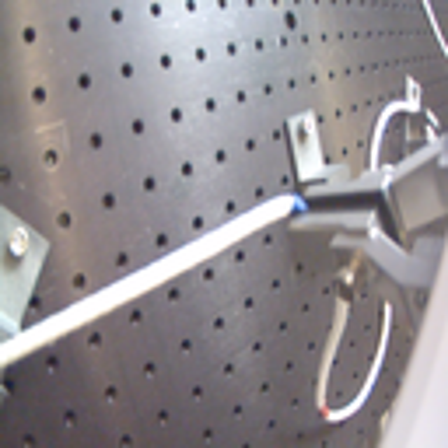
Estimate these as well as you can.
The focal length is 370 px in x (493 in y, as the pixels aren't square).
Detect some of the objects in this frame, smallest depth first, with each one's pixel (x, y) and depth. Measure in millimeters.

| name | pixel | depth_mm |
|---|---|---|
| metal bracket | [22, 250] | 155 |
| metal bracket | [302, 134] | 266 |
| white cable | [390, 110] | 342 |

